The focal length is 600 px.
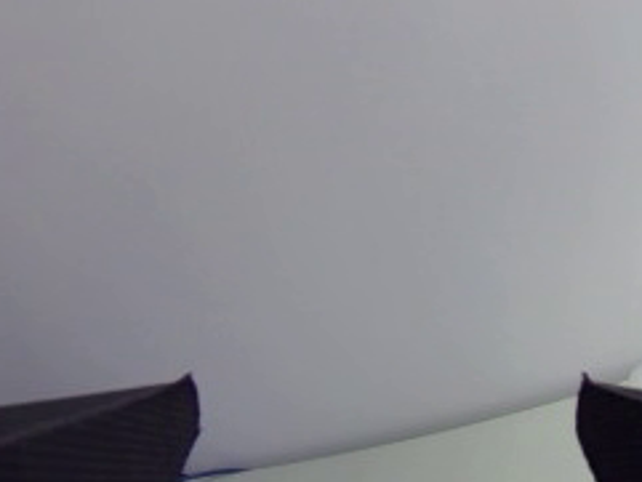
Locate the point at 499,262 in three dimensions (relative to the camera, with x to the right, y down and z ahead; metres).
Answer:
(0.195, 0.024, 0.640)

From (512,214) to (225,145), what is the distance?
31.8 centimetres

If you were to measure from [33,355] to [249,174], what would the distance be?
0.423m

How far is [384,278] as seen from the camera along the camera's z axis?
66.4cm

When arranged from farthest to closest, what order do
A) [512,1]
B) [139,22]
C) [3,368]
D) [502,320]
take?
[3,368] → [502,320] → [139,22] → [512,1]

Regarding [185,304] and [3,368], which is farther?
[3,368]

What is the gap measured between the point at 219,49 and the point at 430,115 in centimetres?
23.2

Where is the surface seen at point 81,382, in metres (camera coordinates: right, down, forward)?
(-0.335, 0.193, 0.776)

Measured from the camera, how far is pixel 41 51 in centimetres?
63.8

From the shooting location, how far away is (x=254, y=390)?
0.735m

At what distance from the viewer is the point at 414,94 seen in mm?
598

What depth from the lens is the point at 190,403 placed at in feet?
0.339

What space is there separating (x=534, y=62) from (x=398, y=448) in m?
0.471

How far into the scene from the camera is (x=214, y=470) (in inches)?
31.01

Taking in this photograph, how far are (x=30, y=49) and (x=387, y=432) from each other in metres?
0.643

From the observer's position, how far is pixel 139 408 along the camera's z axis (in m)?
0.086

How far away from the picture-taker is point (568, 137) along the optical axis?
58.8 centimetres

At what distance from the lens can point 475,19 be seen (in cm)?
56.6

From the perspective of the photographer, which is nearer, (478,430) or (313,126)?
(313,126)

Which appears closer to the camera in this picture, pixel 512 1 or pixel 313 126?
pixel 512 1

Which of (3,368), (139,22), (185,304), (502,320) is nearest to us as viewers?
(139,22)

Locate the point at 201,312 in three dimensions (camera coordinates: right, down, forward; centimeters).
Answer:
(-14.4, 8.6, 71.1)

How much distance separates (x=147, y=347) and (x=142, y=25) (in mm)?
389
